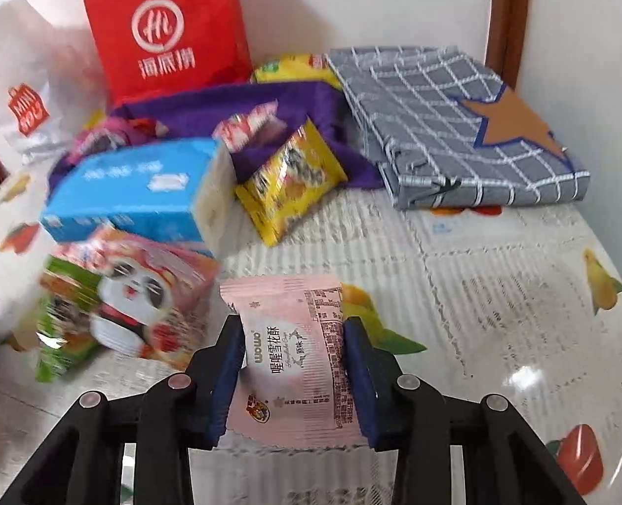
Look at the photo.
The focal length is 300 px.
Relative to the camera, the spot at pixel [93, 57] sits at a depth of 0.354 meters.
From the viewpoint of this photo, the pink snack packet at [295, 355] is 0.105 meters away.
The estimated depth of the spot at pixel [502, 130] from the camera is 0.288 meters.
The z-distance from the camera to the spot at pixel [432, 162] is 0.223 meters.
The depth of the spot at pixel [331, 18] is 0.399 meters.
